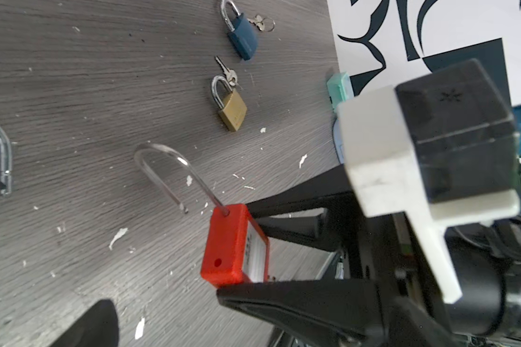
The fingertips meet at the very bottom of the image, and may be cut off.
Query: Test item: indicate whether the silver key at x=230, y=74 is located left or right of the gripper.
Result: left
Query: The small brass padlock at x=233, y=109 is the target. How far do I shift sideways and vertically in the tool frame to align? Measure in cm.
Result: Shift 1.2 cm to the left and 2.9 cm down.
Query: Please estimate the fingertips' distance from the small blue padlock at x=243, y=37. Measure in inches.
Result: Roughly 11.6 in.
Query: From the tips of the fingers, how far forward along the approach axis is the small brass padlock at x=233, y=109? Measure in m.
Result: 0.236 m in the pointing direction.
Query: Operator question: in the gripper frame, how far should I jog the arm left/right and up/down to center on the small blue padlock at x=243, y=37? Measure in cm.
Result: Aligning the claw with the small blue padlock at x=243, y=37 in the gripper's own frame takes 0.2 cm to the left and 2.7 cm up.
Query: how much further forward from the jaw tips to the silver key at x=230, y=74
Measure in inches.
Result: 10.5 in.
